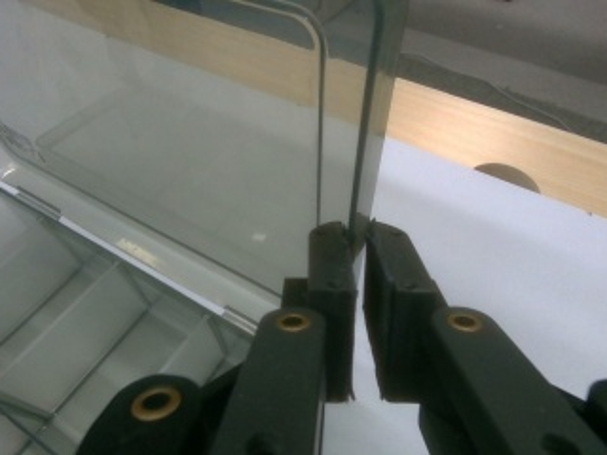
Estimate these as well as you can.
The point at (143, 342) is how far from the camera?
A. 11.1 centimeters
B. 34.7 centimeters
C. 19.6 centimeters
D. 6.3 centimeters
Answer: C
Please tell me the depth of the point at (490, 332) as seen from the camera.
A. 22.0 centimeters
B. 40.1 centimeters
C. 12.0 centimeters
D. 6.6 centimeters
Answer: D
Can you estimate how far the point at (143, 342) is from the point at (490, 332)?
A. 29.2 centimeters
B. 17.2 centimeters
C. 49.6 centimeters
D. 84.2 centimeters
Answer: B
Which one is closer to the lens, the point at (202, 345) or the point at (422, 344), in this image?
A. the point at (202, 345)
B. the point at (422, 344)
Answer: B
Estimate, in the real 3D scene, the distance from the point at (459, 345) to the point at (48, 275).
A. 20.6 centimeters
B. 39.5 centimeters
C. 10.7 centimeters
D. 5.6 centimeters
Answer: A
The point at (459, 345) — depth?
A. 6.3 centimeters
B. 10.9 centimeters
Answer: A
Compute the depth of the point at (48, 275) in camera coordinates.
A. 10.4 centimeters
B. 20.4 centimeters
Answer: B
